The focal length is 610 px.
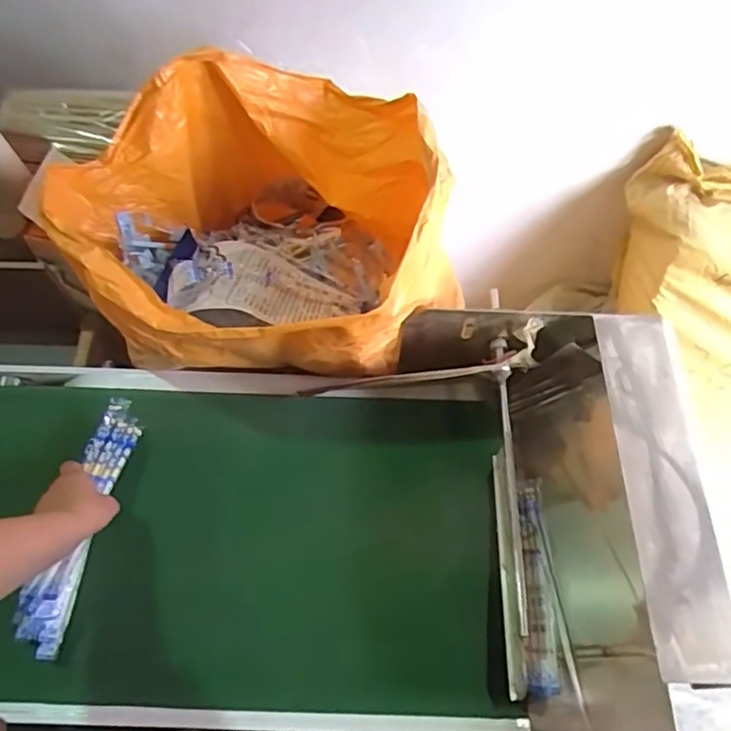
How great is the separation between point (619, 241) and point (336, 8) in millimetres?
754

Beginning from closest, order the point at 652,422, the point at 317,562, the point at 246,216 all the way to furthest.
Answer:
the point at 652,422 < the point at 317,562 < the point at 246,216

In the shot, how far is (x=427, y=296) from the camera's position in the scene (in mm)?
704

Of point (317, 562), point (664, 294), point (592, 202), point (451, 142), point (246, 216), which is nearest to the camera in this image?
point (317, 562)

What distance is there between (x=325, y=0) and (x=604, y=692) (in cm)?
96.2

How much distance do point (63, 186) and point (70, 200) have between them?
0.02 meters

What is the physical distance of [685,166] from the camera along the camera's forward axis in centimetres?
111.2

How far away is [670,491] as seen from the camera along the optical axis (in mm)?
595

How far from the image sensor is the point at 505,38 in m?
1.13

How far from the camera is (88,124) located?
2.693ft

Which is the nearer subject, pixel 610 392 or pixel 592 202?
pixel 610 392

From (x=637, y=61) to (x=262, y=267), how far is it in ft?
3.27

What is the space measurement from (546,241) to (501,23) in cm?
46.9

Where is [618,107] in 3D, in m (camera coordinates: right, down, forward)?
(0.584, -0.595, 1.406)

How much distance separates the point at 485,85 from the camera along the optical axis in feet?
4.15

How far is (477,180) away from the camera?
63.63 inches

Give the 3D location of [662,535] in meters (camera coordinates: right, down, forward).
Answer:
(0.280, 0.161, 0.575)

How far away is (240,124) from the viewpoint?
795 mm

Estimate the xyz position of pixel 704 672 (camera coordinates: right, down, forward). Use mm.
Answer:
(296, 268, 531)

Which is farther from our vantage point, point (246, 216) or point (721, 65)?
point (721, 65)

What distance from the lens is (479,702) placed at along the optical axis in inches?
25.70

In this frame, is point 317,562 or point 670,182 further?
point 670,182

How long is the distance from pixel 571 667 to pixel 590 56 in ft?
3.83
